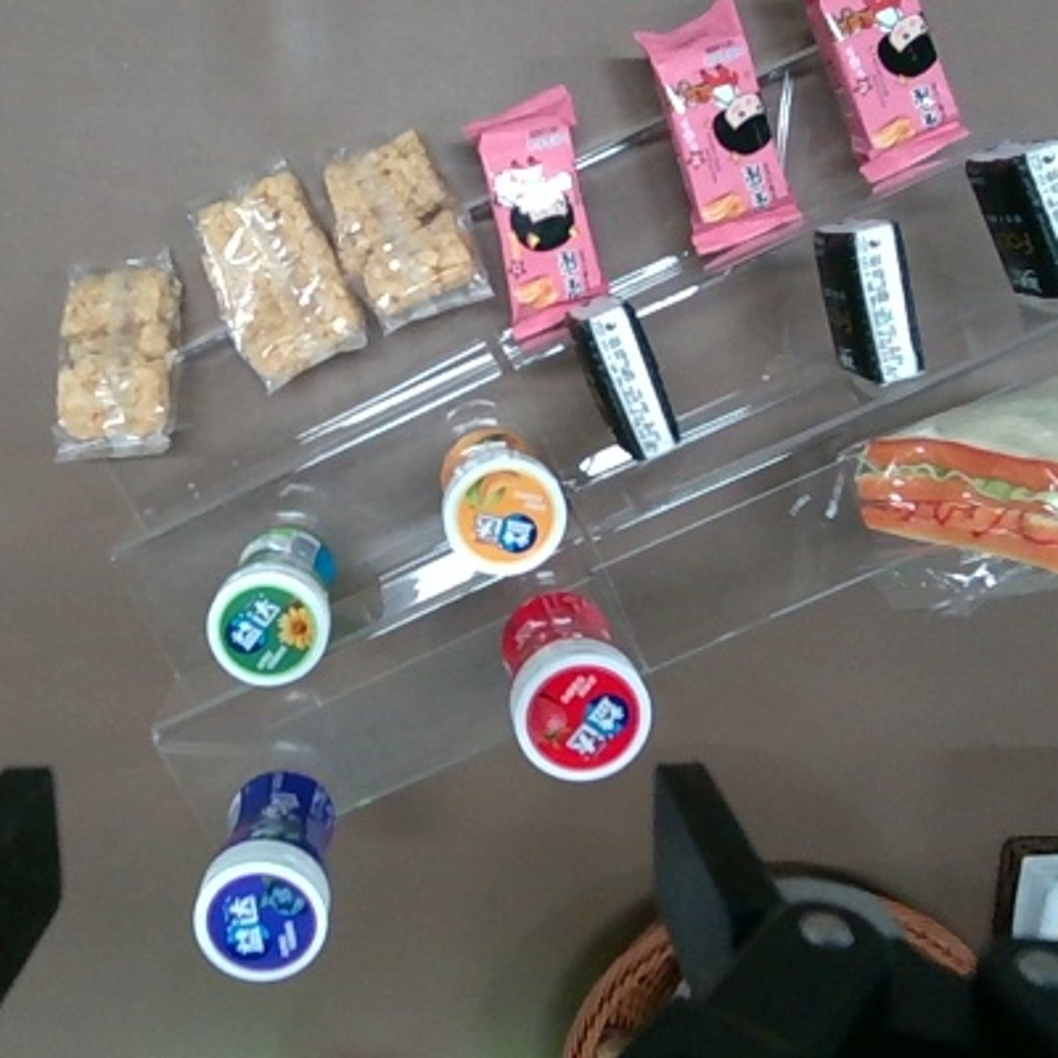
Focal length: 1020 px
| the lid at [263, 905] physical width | 0.054 m. |
